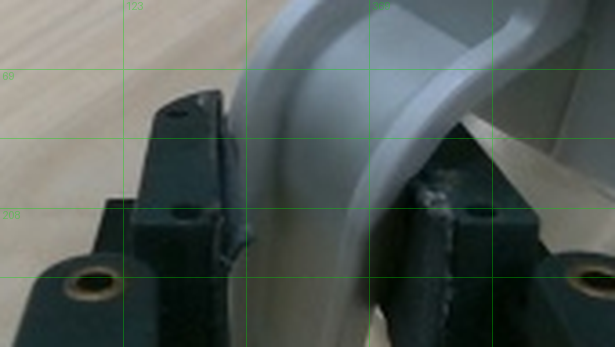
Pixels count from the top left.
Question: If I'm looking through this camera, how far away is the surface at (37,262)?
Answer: Around 17.1 cm.

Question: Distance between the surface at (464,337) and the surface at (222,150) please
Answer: Around 3.4 cm.

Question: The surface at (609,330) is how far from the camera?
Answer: Around 6.8 cm.

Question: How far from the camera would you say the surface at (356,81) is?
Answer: Around 9.1 cm.

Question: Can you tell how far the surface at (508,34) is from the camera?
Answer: Around 8.4 cm.

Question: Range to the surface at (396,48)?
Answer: Around 9.2 cm.

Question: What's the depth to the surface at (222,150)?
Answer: Around 9.4 cm.

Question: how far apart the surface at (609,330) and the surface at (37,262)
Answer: Around 13.3 cm.

